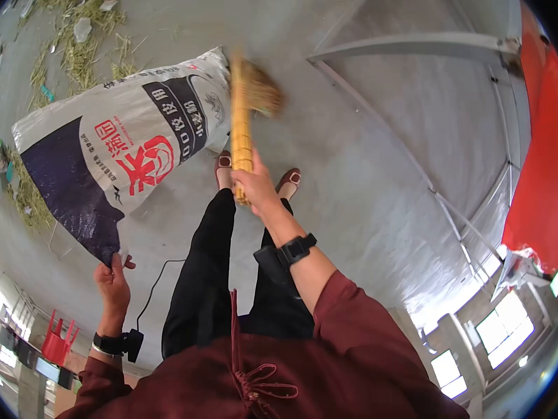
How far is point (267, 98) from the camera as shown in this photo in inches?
30.10

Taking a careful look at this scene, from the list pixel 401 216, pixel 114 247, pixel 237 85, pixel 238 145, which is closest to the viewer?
pixel 114 247

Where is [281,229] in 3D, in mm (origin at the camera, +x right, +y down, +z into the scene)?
(4, 34, 368)

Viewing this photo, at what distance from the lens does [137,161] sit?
0.35 metres

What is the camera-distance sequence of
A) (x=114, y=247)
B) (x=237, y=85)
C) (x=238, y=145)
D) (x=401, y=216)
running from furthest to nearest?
1. (x=401, y=216)
2. (x=237, y=85)
3. (x=238, y=145)
4. (x=114, y=247)

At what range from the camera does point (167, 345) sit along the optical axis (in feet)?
1.21

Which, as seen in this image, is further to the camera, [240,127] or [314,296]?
[240,127]

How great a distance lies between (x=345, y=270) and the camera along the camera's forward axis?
152.2cm

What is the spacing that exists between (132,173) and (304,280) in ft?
1.22

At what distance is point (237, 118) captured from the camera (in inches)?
18.78

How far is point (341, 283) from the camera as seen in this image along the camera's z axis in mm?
327

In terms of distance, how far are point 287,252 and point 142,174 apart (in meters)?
0.31

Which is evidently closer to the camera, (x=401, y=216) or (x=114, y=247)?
(x=114, y=247)

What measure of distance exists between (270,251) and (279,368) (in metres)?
0.20

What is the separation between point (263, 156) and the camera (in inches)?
35.82

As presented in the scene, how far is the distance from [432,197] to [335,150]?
952mm

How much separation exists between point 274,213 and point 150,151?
11.27 inches

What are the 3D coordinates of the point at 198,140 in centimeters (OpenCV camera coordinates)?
(-21.1, -18.1, 51.6)

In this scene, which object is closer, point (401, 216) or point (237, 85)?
point (237, 85)

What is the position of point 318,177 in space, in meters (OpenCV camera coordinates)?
(0.199, -0.161, 1.059)

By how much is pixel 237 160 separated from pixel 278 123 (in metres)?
0.53

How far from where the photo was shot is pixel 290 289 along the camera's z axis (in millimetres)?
379

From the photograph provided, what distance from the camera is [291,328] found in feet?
1.49
